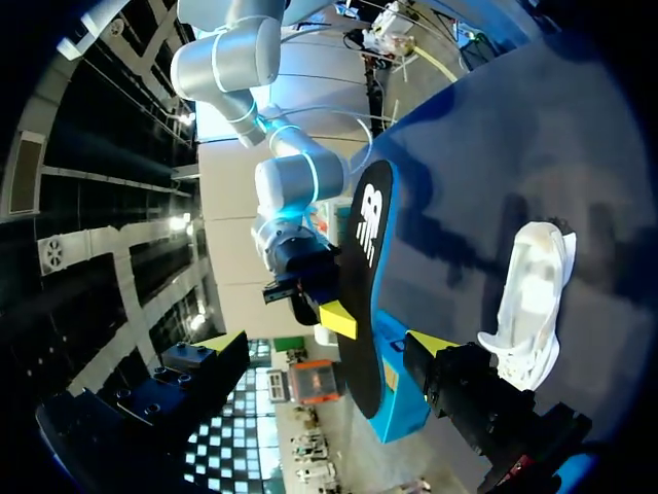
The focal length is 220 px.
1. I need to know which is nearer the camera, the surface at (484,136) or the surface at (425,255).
the surface at (484,136)
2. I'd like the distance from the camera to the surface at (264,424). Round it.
515 centimetres
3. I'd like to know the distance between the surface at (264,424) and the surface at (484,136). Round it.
786 centimetres
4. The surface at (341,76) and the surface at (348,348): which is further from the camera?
the surface at (341,76)
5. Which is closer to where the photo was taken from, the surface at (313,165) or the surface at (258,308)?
the surface at (313,165)
